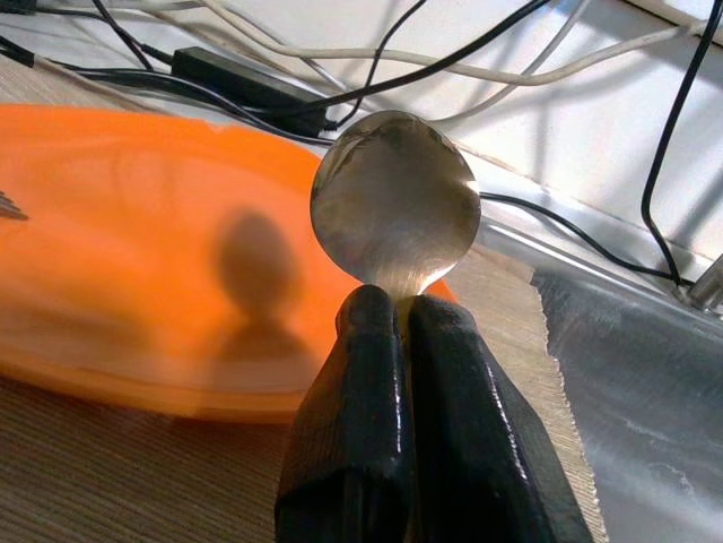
Work out which of pixel (616, 172) and pixel (351, 239) is closer to the camera.
Answer: Looks like pixel (351, 239).
How far is pixel (616, 172) located from pixel (620, 403)?
Answer: Just about 23.3 centimeters.
How far is pixel (90, 526) located from pixel (190, 489)?
Answer: 1.9 centimeters or so.
